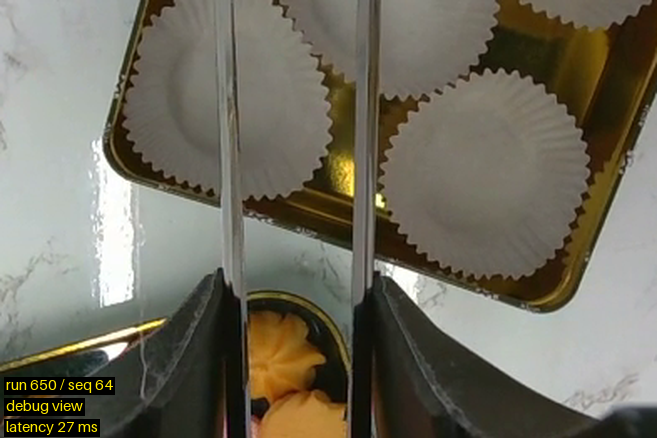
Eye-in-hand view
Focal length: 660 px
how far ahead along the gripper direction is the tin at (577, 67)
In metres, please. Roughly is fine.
0.11m
